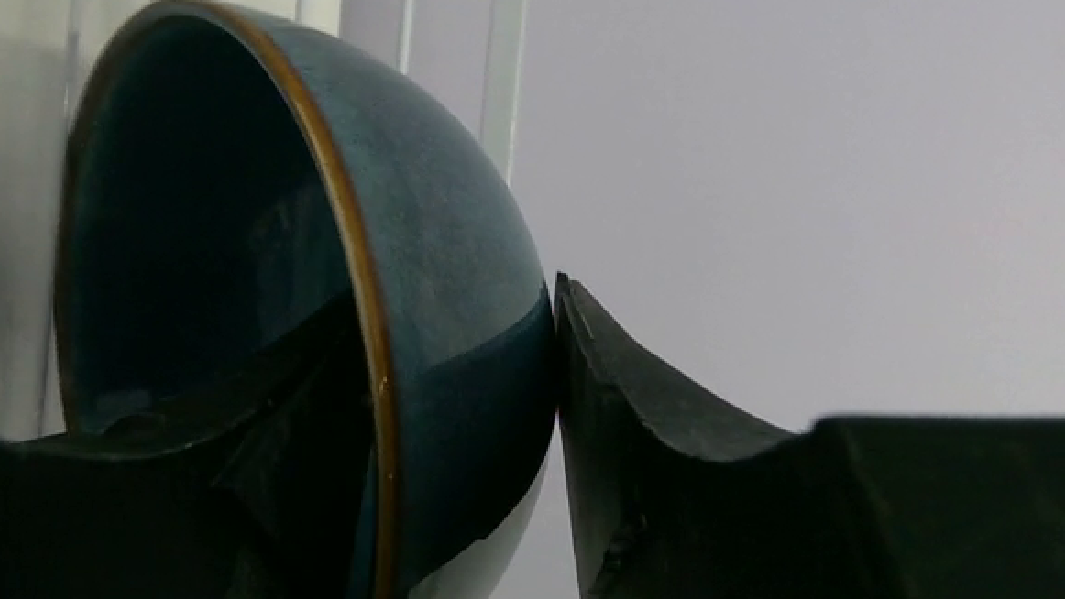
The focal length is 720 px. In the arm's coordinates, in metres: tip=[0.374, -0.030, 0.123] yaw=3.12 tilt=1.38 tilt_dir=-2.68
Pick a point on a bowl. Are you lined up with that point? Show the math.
Bowl: at (261, 174)
Going straight down, the gripper lands at: (80, 247)
Offset right in the image ≈ 0.025 m
Offset up in the image ≈ 0.012 m
Image right, in the arm's axes = (cos(yaw), sin(yaw)) = (cos(3.12), sin(3.12)) = (-1.000, 0.022)
Image up, in the arm's axes = (-sin(yaw), cos(yaw)) = (-0.022, -1.000)
Move = offset right · image right + offset up · image up = 0.025 · (-1.000, 0.022) + 0.012 · (-0.022, -1.000) = (-0.025, -0.011) m
Target = tip + move = (0.374, -0.030) + (-0.025, -0.011) = (0.349, -0.041) m
Length of the move = √((-0.025)² + (-0.011)²) = 0.027 m
Lined up (within 0.02 m)? 0.027 ≥ 0.02, so no
